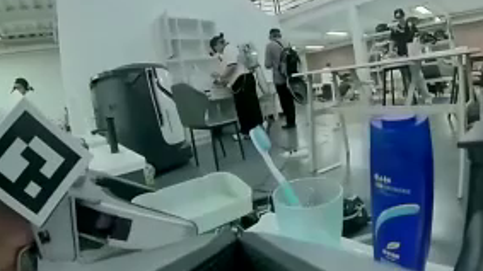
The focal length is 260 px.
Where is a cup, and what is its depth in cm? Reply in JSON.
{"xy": [318, 219], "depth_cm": 24.3}
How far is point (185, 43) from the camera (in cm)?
356.6
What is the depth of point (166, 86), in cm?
239.3
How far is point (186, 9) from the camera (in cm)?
362.1
